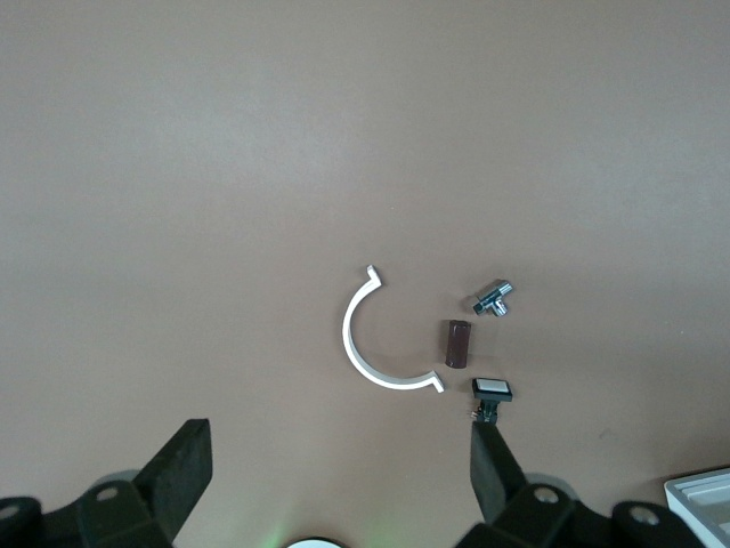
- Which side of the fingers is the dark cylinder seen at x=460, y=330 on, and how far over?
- 13.2 centimetres to the right
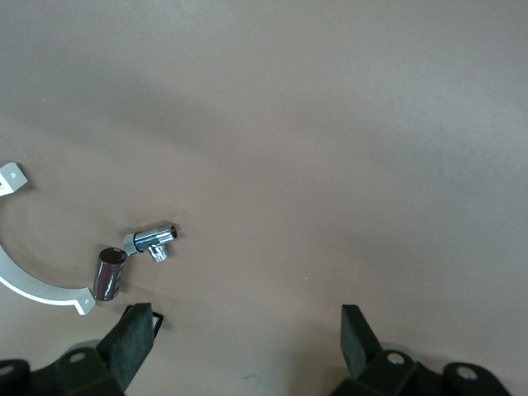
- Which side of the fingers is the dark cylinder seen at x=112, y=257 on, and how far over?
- 16.9 centimetres to the left
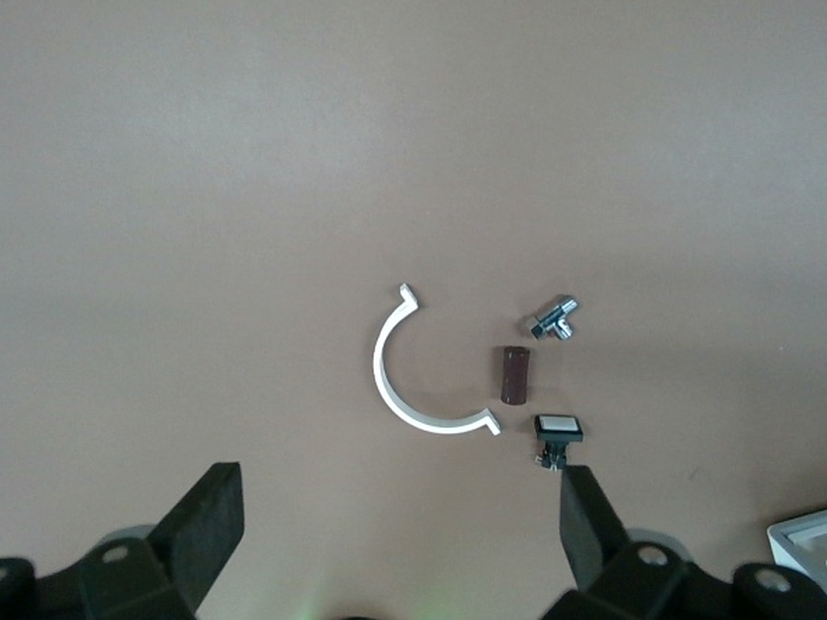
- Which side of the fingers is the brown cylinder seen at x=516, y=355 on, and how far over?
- 9.8 centimetres to the right
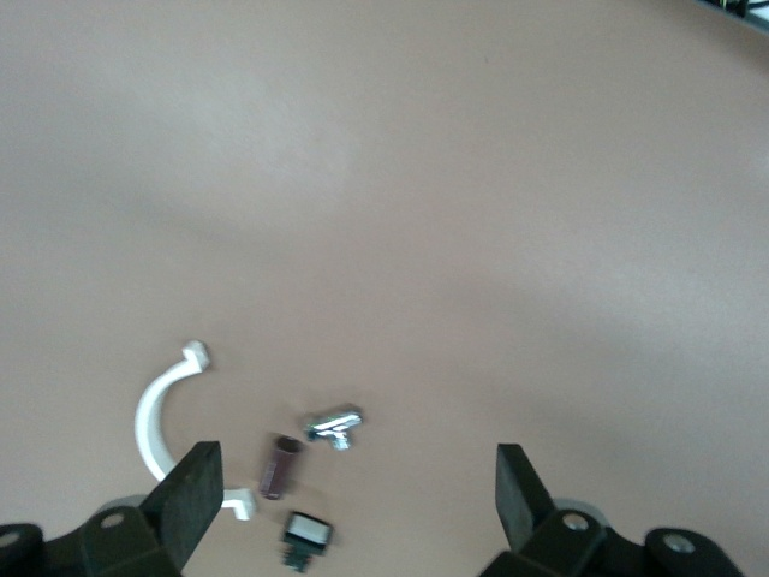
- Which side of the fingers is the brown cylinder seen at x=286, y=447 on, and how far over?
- 9.7 centimetres to the left
